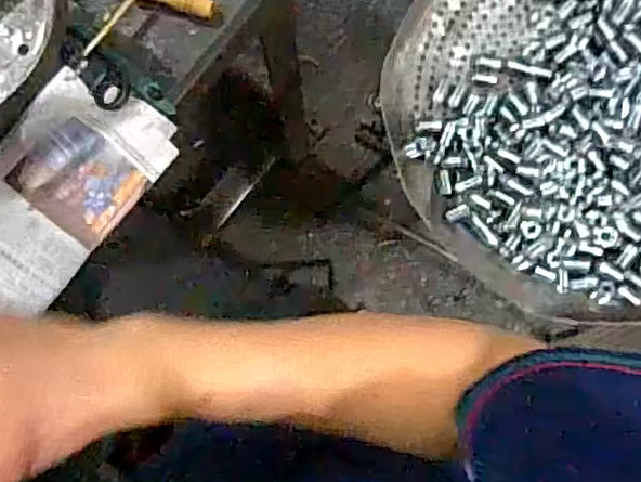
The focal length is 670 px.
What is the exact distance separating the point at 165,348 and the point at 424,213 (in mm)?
359

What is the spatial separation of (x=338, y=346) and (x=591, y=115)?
39.9 cm

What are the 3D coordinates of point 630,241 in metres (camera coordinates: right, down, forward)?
(0.257, 0.000, 0.597)

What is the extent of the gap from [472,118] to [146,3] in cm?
31.1

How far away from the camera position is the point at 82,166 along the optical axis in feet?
1.84

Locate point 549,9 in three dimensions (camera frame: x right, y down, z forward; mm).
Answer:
(204, -210, 637)

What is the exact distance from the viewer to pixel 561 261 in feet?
1.97

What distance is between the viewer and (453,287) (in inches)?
24.32

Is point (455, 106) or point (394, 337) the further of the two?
point (455, 106)

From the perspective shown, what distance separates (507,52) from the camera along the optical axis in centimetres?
64.5

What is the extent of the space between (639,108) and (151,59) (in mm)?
429

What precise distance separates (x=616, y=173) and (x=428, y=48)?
0.20m

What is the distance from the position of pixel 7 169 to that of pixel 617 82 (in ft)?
1.75

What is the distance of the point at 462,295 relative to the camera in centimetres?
61.5

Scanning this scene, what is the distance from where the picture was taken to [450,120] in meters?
0.62

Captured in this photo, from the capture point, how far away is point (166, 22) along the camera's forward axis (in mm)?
593

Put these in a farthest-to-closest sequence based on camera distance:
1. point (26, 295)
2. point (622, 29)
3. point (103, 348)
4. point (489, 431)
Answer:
point (622, 29), point (26, 295), point (489, 431), point (103, 348)

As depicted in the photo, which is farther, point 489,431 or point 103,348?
point 489,431

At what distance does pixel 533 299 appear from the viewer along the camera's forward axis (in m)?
0.61

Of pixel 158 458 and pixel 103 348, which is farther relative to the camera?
pixel 158 458

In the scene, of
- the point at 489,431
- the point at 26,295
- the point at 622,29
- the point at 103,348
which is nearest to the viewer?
the point at 103,348

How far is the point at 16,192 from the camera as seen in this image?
21.64 inches

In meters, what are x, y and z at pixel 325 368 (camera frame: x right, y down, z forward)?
(0.001, 0.061, 0.323)
